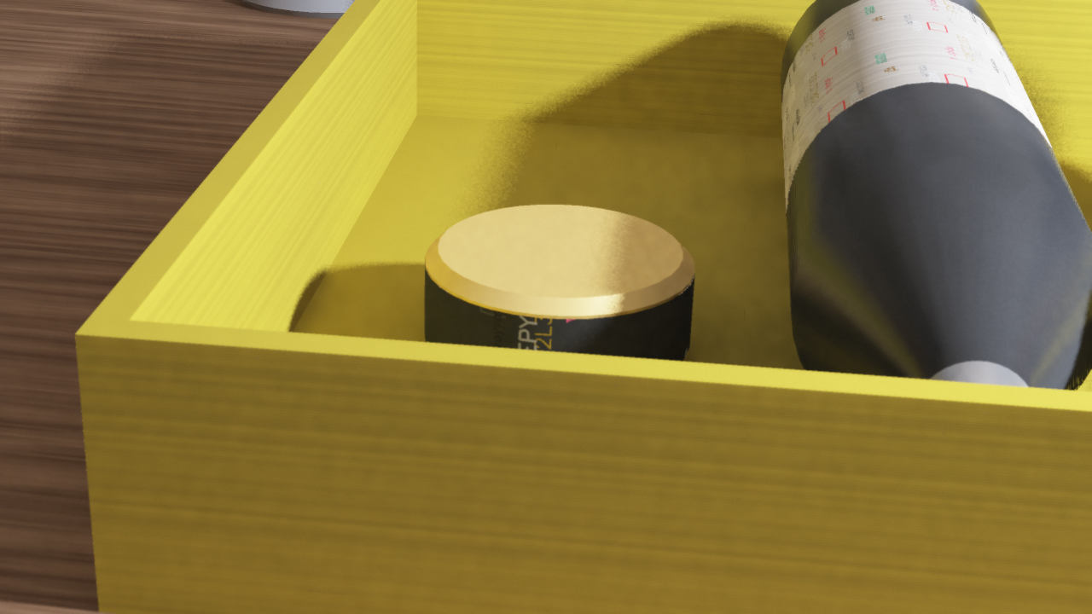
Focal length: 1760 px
Input: I need to know which is nearer the camera, the can @ (560, 284) or pixel (434, 506). Answer in a sentence.
Output: Pixel (434, 506) is closer.
Input: Is pixel (899, 552) out past 30 inches from the camera?
Output: nope
Input: how far between the can @ (560, 284) and pixel (222, 182)
Tell me briefly.
Output: Close to 4.1 inches.
